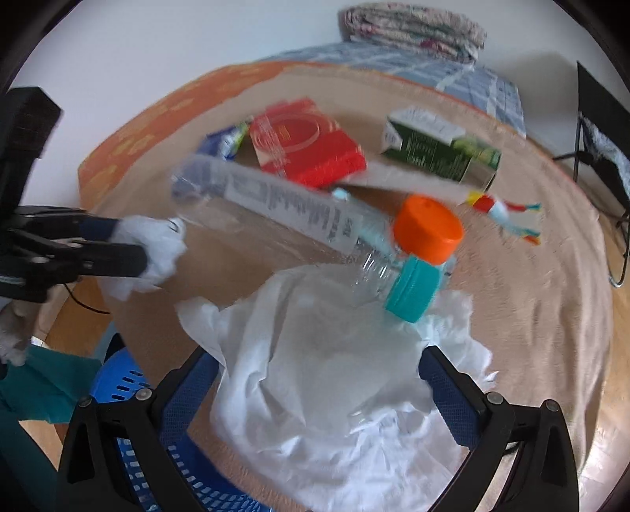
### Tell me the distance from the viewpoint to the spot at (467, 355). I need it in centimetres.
11.8 centimetres

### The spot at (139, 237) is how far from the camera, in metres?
0.110 metres

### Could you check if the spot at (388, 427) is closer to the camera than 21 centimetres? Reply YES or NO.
YES

